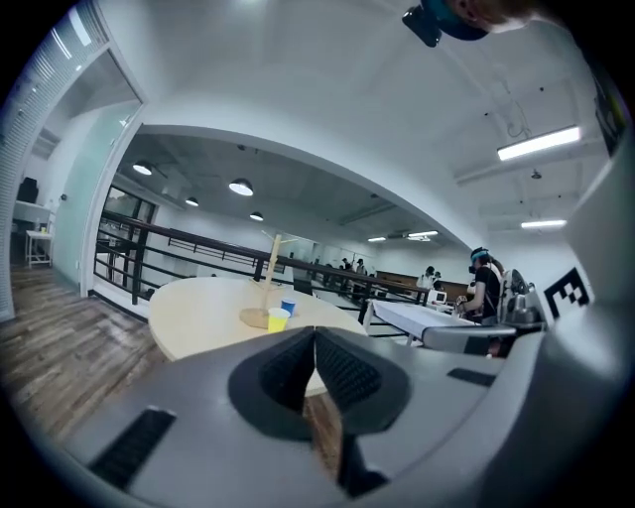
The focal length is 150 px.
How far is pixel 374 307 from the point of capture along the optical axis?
136.1cm

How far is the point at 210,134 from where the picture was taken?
4.006 feet

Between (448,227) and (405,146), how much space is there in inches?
67.58

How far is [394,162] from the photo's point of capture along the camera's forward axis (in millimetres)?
1865

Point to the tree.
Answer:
(267,274)

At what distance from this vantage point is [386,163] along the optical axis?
1.812m

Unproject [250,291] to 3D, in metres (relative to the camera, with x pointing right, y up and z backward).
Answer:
(-0.417, -0.240, -0.887)

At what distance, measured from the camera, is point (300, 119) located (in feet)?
4.709

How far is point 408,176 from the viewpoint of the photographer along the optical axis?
1.953 metres

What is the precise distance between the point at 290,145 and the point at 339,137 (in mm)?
672

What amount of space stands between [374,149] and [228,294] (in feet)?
7.661

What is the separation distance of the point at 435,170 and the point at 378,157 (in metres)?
1.543

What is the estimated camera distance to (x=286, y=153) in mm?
1516

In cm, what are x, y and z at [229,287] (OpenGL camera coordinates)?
(-53.5, -20.9, -83.6)

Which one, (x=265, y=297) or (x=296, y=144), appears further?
(x=296, y=144)

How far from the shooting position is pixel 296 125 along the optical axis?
1422 mm

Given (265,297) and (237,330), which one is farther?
(265,297)
